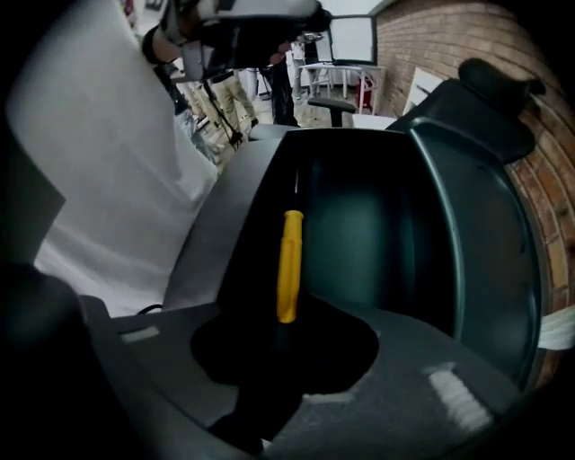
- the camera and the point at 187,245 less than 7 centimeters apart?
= no
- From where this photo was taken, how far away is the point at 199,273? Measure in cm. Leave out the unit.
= 13.7
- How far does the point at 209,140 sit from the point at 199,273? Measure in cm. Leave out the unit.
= 272.8
